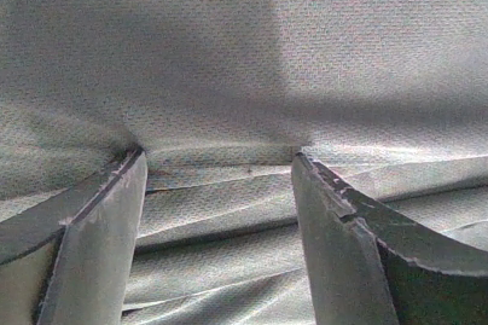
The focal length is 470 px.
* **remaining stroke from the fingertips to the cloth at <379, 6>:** 3.0 centimeters
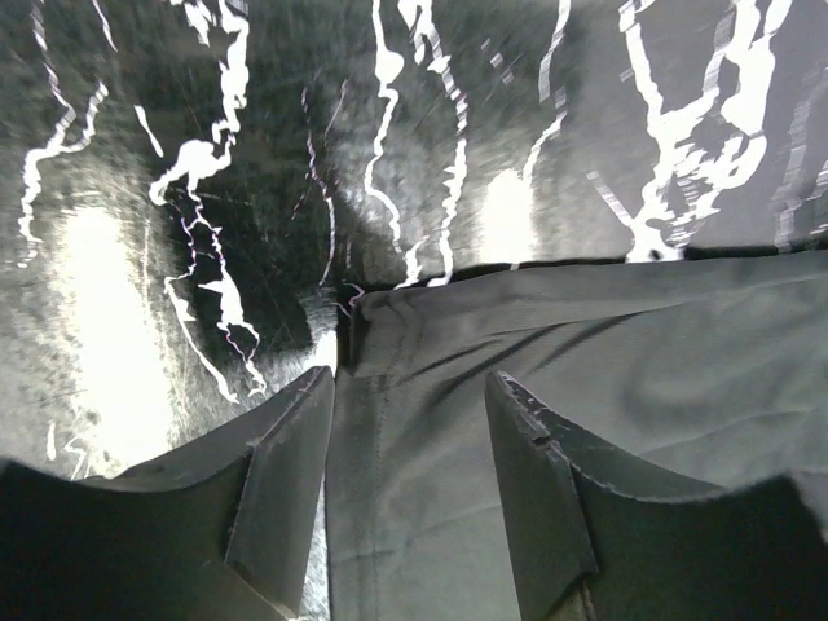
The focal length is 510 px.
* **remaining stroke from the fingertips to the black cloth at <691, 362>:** 5.2 centimeters
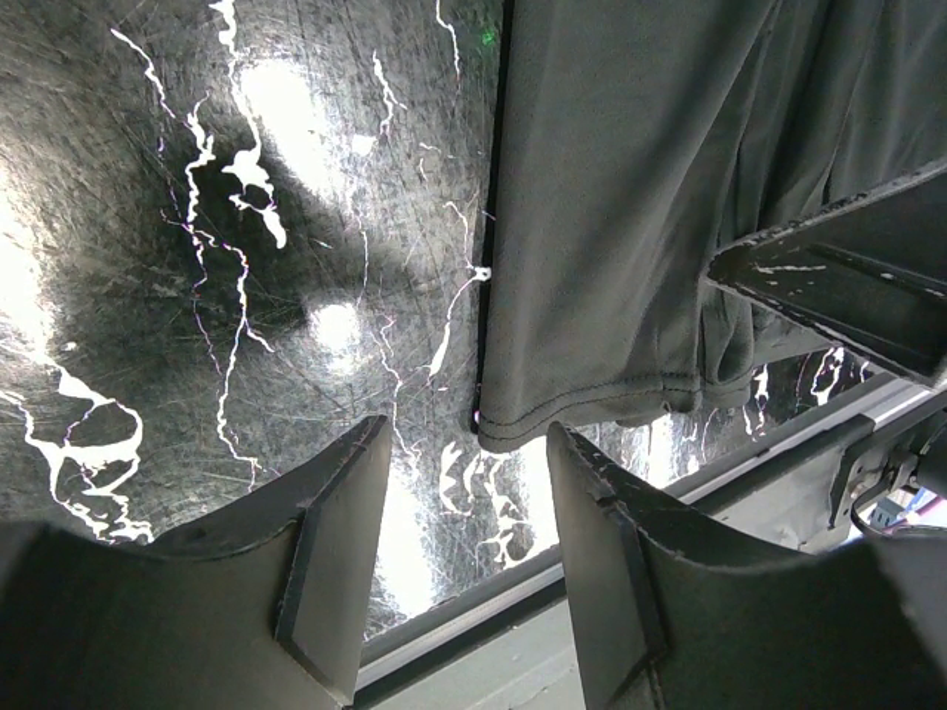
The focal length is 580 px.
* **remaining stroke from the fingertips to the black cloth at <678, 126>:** 11.6 centimeters
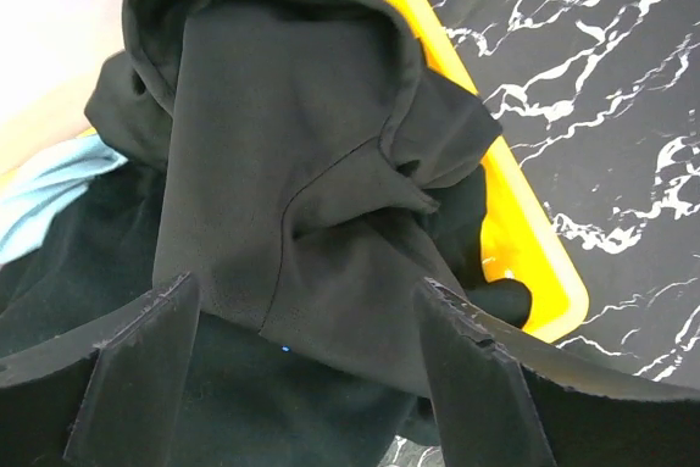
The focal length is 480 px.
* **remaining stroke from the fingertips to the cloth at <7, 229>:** 8.8 centimeters
